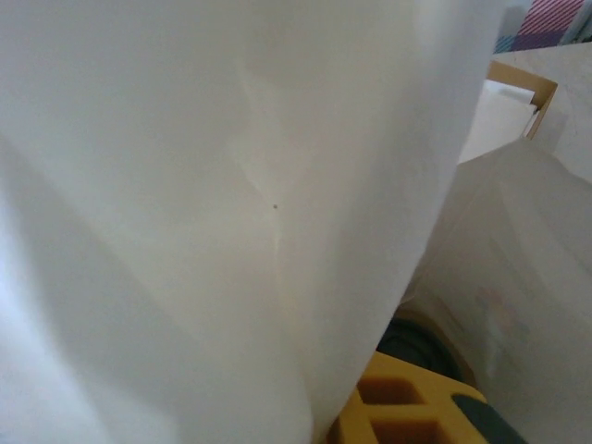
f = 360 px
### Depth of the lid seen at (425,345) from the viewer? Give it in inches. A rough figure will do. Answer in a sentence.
From where the picture was taken, the lid seen at (425,345) is about 9 inches away.

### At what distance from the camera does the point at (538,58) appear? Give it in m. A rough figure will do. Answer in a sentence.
The estimated depth of the point at (538,58) from the camera is 0.57 metres.

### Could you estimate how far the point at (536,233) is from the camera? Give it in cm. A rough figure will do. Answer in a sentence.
The distance from the camera to the point at (536,233) is 17 centimetres.

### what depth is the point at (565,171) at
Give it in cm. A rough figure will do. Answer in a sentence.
The range from the camera to the point at (565,171) is 15 centimetres.

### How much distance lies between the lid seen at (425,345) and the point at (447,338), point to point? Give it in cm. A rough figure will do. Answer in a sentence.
As the crow flies, the lid seen at (425,345) to the point at (447,338) is 12 centimetres.

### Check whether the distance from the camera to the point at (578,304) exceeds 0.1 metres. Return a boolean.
true

